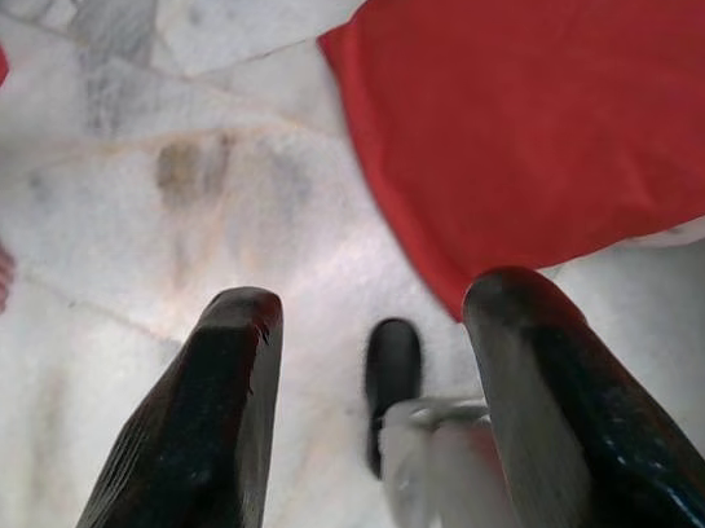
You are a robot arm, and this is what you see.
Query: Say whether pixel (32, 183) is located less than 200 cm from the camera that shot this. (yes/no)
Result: yes
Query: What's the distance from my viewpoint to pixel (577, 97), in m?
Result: 0.39 m
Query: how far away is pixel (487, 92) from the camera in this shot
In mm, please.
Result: 450 mm
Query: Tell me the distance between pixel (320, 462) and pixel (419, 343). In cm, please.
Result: 19 cm
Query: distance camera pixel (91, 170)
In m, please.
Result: 0.69 m
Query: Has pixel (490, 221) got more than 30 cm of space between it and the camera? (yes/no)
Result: yes
